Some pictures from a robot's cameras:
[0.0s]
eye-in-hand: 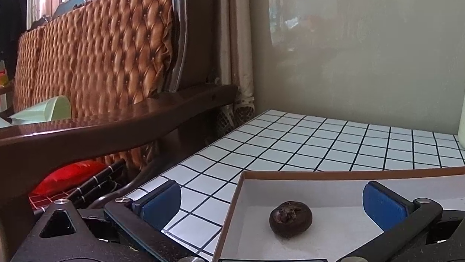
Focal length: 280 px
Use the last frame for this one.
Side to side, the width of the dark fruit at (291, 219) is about 4.3 cm.
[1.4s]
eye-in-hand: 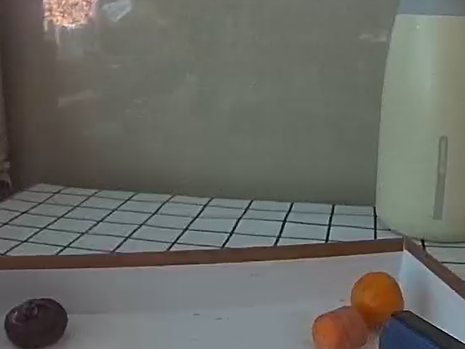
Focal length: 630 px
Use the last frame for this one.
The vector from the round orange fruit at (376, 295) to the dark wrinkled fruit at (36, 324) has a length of 22.4 cm.
